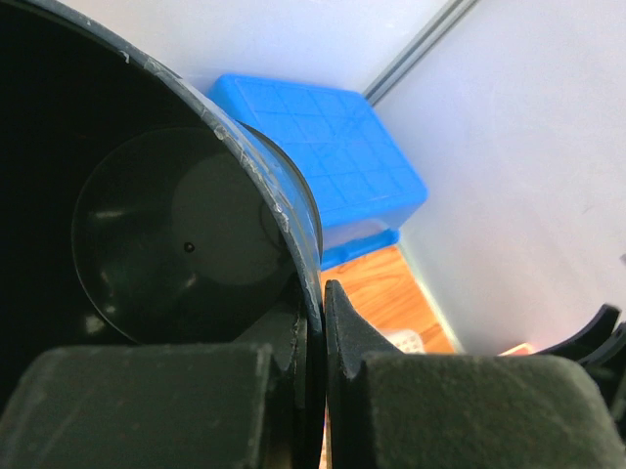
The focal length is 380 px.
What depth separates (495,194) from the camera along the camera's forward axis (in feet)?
2.29

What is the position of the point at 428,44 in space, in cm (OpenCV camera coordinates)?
(20.4, -35.9, 70.3)

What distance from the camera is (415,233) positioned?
0.83m

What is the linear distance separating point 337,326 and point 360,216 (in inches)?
17.37

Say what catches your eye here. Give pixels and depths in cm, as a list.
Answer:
- overturned blue plastic tub [323,147]: 55.6 cm

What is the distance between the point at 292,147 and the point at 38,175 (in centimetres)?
36.8

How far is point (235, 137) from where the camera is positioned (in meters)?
0.09

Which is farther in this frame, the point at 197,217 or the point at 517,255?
the point at 517,255

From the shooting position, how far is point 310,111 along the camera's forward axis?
585 millimetres

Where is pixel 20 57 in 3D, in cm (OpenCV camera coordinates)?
(-9.6, -5.8, 12.2)

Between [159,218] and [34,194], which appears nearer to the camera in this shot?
[34,194]

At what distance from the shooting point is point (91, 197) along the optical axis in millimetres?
187

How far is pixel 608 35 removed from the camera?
0.54m

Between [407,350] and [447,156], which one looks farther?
[447,156]

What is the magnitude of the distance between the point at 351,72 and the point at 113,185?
2.003 feet

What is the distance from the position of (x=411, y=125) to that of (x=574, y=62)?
0.29 metres

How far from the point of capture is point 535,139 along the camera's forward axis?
633 millimetres

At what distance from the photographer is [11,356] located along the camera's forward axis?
16.3 cm
